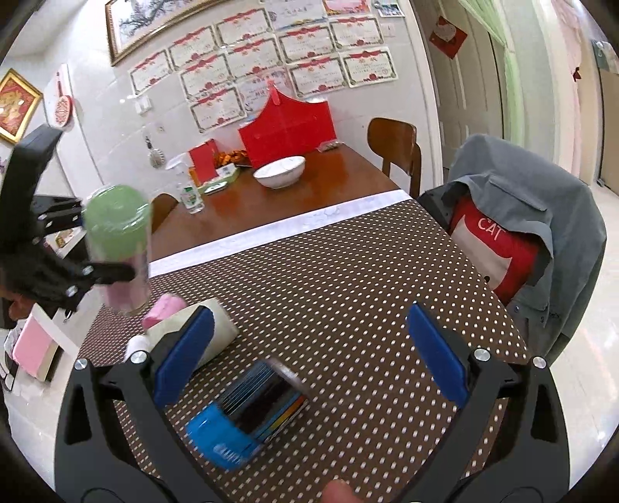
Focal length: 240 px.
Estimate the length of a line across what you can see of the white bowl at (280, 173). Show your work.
Physical span ≈ 15.0 cm
Opposite edges: (259, 182), (304, 164)
Span in the image = √((304 − 259)² + (182 − 164)²) = 48 px
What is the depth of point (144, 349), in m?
0.24
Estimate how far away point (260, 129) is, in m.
0.95
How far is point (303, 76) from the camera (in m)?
1.00
